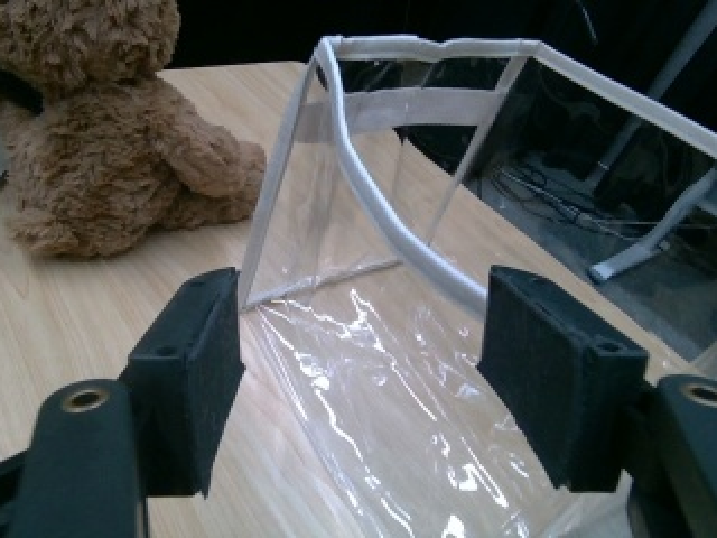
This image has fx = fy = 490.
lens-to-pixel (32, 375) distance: 0.286 metres
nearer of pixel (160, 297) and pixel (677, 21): pixel (160, 297)
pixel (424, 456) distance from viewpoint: 0.330 metres
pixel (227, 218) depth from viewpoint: 0.424 metres
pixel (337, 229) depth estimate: 0.466 metres
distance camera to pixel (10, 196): 0.383 metres
